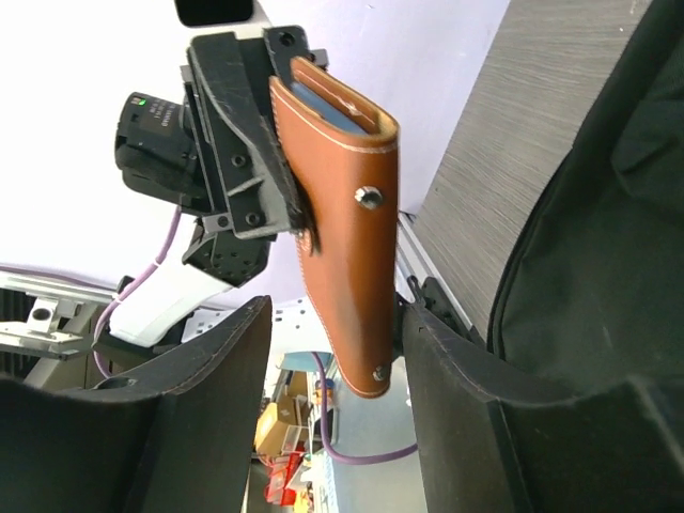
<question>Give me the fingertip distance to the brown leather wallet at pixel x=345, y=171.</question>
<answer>60 millimetres.</answer>
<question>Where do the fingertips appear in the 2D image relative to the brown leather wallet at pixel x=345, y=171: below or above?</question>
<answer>Below.</answer>
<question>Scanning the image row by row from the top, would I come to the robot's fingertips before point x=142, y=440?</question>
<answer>Yes.</answer>
